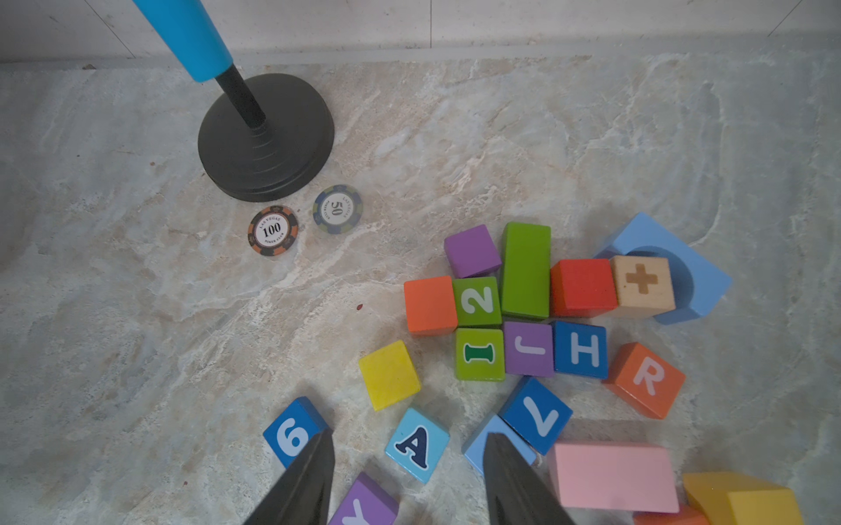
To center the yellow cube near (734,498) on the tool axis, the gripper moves 16.0 cm right and 6.6 cm down.
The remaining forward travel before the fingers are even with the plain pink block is 3.8 cm.
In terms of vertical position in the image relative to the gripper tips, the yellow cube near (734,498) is further down.
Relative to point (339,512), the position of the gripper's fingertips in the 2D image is higher.
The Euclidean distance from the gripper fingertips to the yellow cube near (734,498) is 17.5 cm.
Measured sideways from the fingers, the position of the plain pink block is 11.6 cm right.
